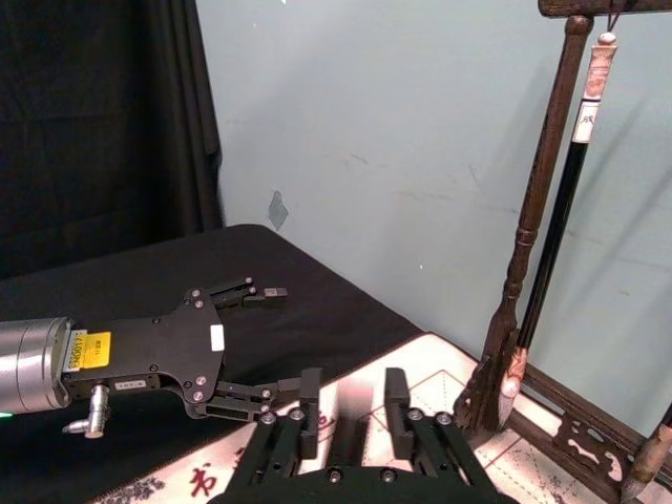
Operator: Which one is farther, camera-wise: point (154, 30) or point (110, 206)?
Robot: Farther: point (110, 206)
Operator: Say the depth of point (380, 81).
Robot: The depth is 46.9 centimeters.
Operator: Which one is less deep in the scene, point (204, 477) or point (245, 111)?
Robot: Should be point (204, 477).
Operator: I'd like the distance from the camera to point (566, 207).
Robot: It's 22.2 centimeters away.
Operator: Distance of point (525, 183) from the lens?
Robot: Looks like 36.4 centimeters.
